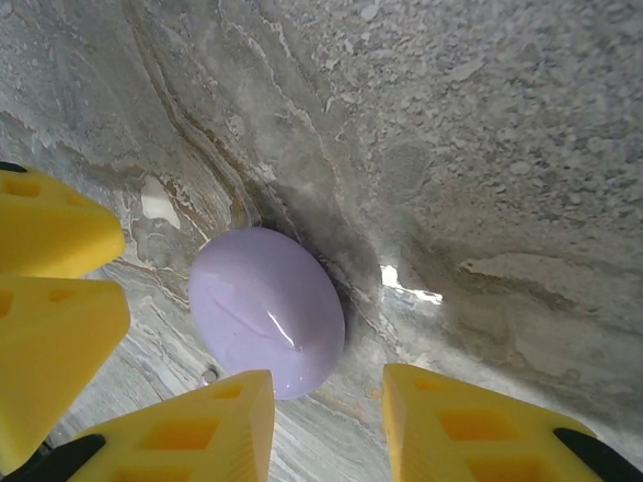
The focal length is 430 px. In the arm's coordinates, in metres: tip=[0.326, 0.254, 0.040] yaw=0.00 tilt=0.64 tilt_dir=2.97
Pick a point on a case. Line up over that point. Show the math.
Case: at (266, 309)
Spot straight below the gripper: (381, 333)
Error right in the picture ~ -0.020 m
Error up in the picture ~ 0.010 m
Picture right, in the arm's axes = (cos(yaw), sin(yaw)) = (cos(0.00), sin(0.00)) = (1.000, 0.000)
Picture up, in the arm's axes = (-sin(yaw), cos(yaw)) = (0.000, 1.000)
Move = error right * picture right + error up * picture up = -0.020 * (1.000, 0.000) + 0.010 * (0.000, 1.000) = (-0.020, 0.010) m
Goal = tip + move = (0.326, 0.254) + (-0.020, 0.010) = (0.306, 0.264) m
Length of the move = sqrt((-0.020)**2 + 0.010**2) = 0.022 m
Already lined up (within 0.02 m)? 0.022 >= 0.02, so no
